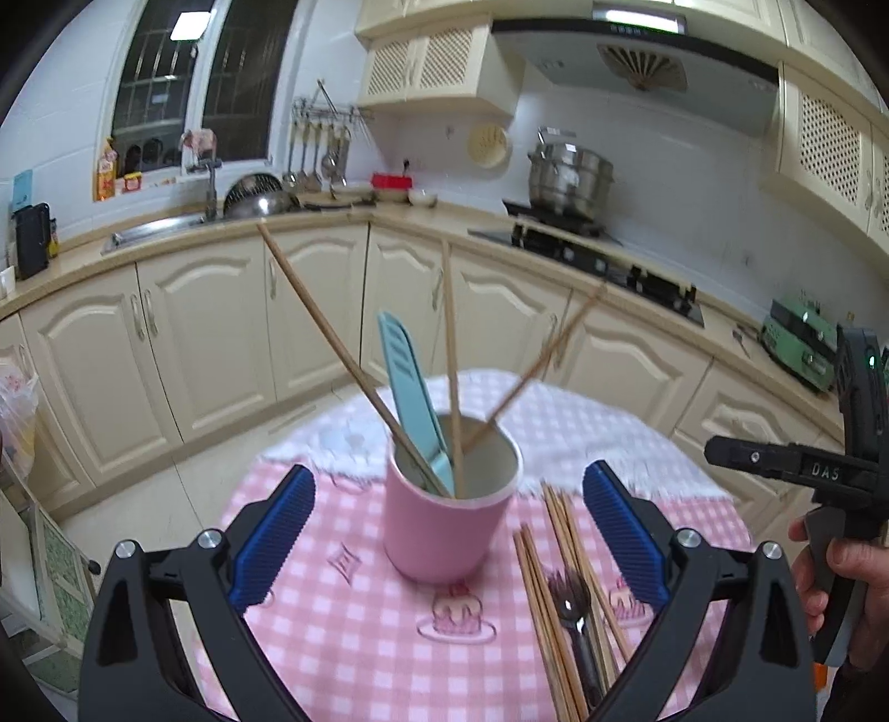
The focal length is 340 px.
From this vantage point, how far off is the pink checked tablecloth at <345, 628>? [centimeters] 17.6
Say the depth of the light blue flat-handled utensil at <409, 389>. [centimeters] 21.0
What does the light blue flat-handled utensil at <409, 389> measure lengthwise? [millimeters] 109
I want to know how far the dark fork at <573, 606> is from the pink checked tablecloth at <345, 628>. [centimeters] 16.8
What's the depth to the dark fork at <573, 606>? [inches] 8.0
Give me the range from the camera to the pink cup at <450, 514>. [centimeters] 16.7
